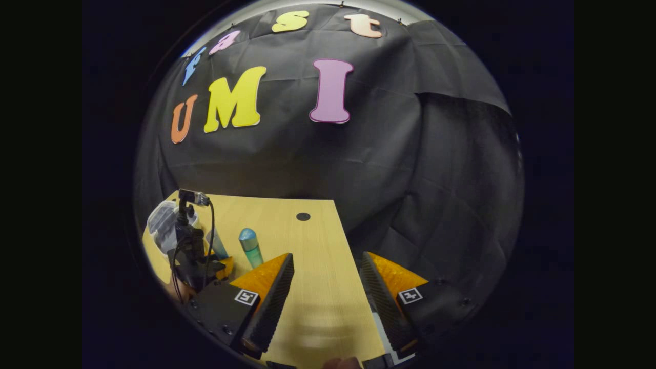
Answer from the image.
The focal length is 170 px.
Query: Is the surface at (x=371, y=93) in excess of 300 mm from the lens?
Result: Yes
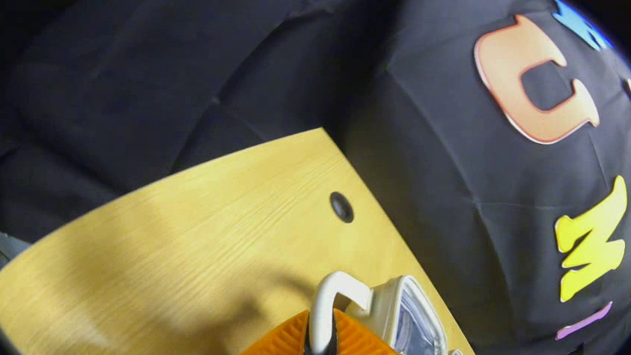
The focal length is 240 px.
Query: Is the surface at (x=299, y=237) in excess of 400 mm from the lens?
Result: No
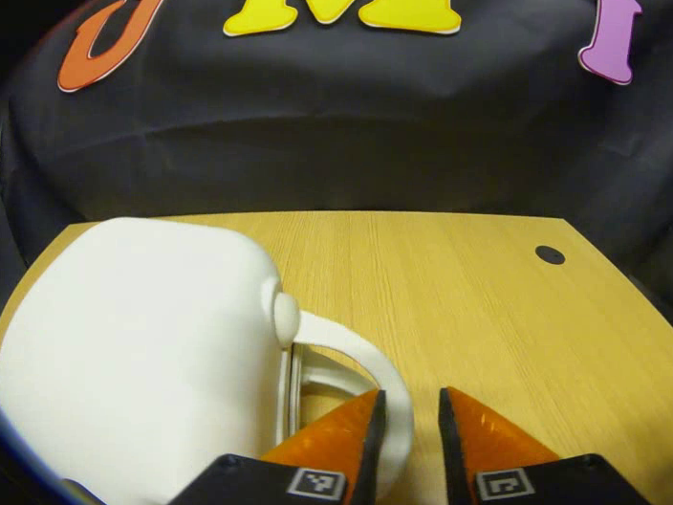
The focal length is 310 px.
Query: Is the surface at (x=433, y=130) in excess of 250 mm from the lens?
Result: Yes
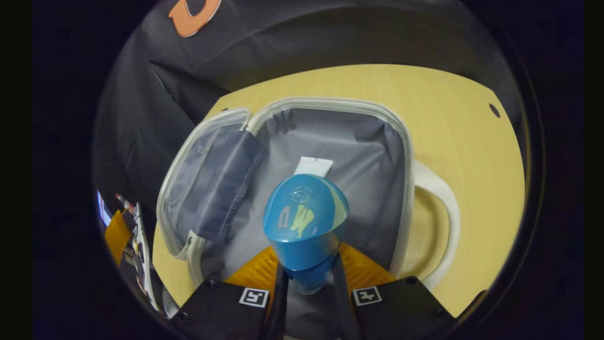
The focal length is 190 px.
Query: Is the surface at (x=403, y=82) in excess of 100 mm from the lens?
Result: Yes
